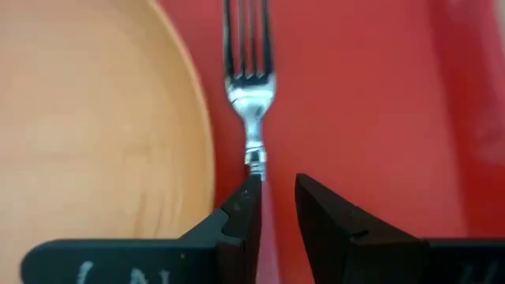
> In the approach direction, what's the distance between the fingertips and the fork located at (249, 87)? I need it in inches. Round it. Leave out the unit.
2
> In the image seen by the wrist camera, must the arm shift upward or downward to aim at the fork located at (249, 87)?
up
> Does the fork located at (249, 87) lie left or right of the jaws?
left
